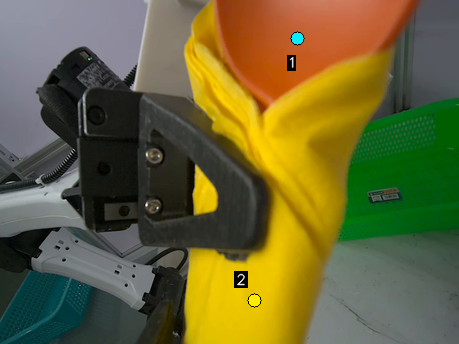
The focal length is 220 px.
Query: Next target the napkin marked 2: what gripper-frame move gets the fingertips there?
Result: 0.012 meters right, 0.040 meters up, 0.026 meters back
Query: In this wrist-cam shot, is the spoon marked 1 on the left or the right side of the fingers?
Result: right
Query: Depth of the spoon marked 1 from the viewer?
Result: 0.049 meters
